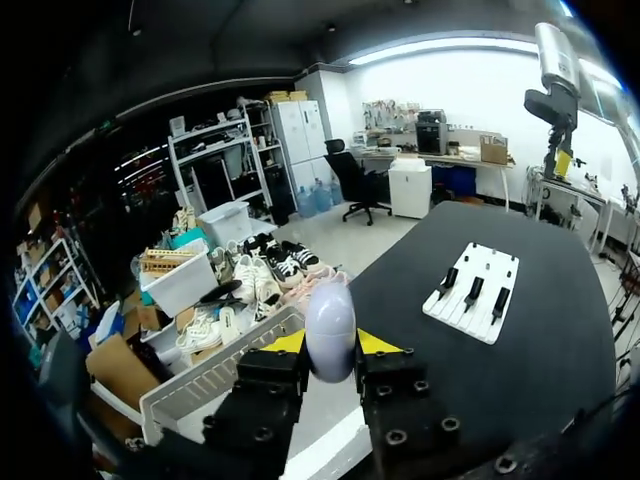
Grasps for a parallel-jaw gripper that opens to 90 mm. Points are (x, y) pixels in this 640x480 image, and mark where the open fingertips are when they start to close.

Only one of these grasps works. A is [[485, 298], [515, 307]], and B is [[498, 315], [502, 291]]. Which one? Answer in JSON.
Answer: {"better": "A", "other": "slips"}

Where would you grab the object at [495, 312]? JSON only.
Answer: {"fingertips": [[488, 305], [507, 312]]}

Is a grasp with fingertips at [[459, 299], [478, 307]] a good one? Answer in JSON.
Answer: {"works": true}

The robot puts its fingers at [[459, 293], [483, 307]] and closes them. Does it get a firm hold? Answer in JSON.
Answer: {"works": true}

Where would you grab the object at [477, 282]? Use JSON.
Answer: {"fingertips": [[463, 293], [482, 301]]}

